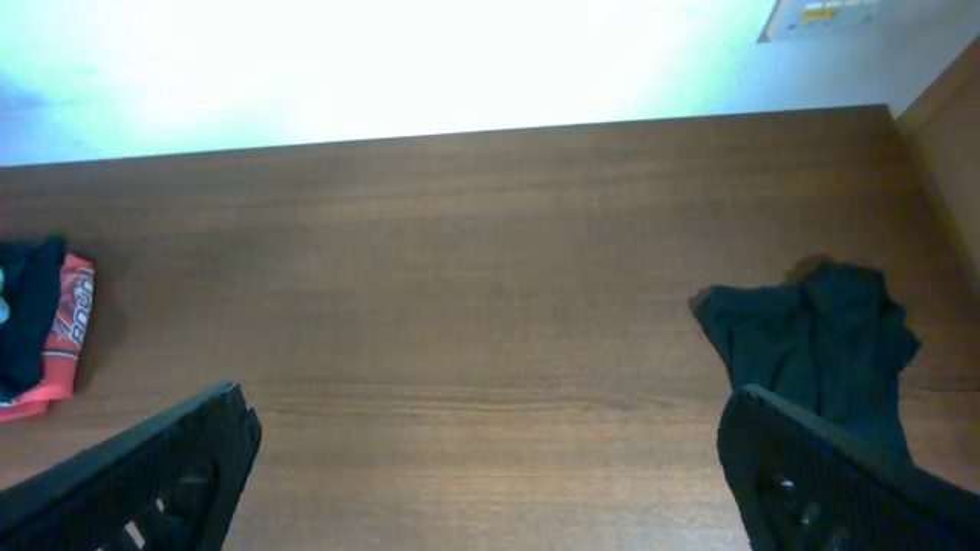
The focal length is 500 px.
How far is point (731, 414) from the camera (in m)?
0.094
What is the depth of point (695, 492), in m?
0.526
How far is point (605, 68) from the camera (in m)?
0.641
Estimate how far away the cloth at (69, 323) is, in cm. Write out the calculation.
Physical size ~ 19.6 cm
Edges: (30, 414), (93, 269)
Size in the image = sqrt((93 - 30)**2 + (414 - 269)**2) = 158 px
Distance from the camera = focal length * physical size / size in the image = 500 * 19.6 / 158 = 62.0 cm
